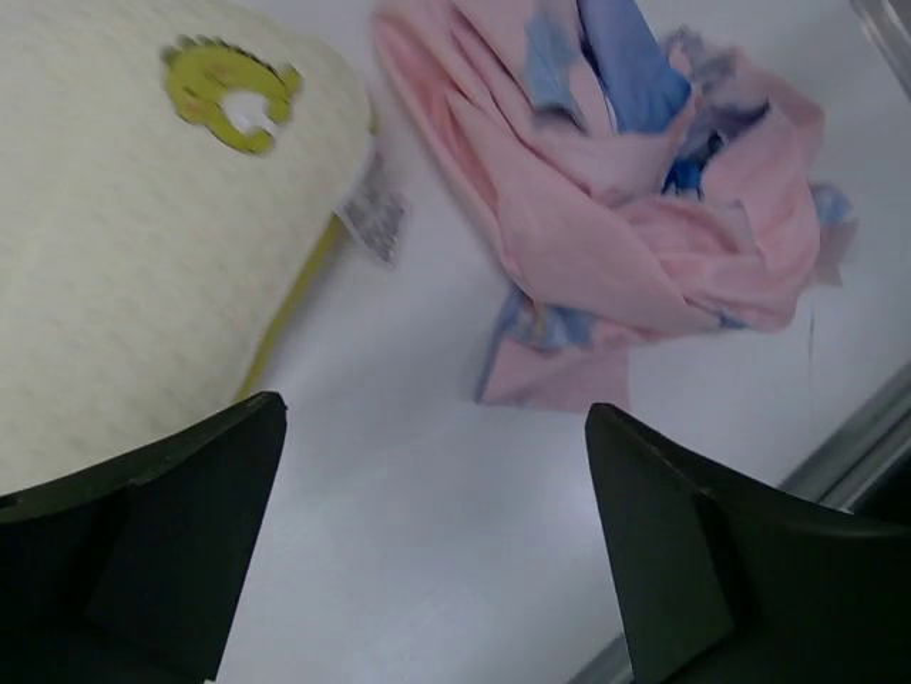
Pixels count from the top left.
| the pillow at (181, 170) offset from gripper (L/R) (centimeters; use signs: + is right) | -13.5 |
